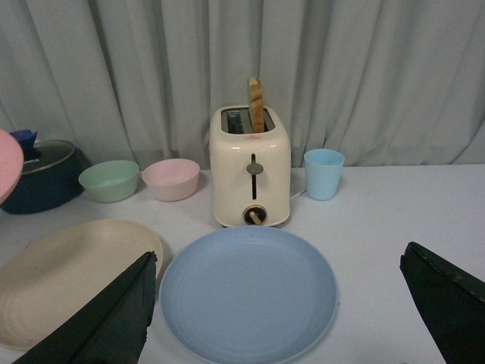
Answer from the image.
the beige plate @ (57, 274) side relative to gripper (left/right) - left
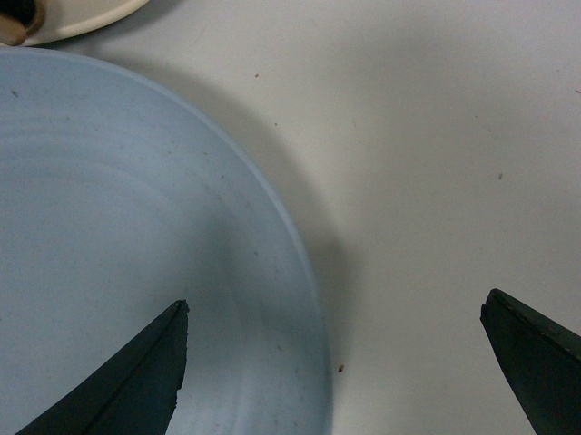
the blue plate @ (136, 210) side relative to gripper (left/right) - left
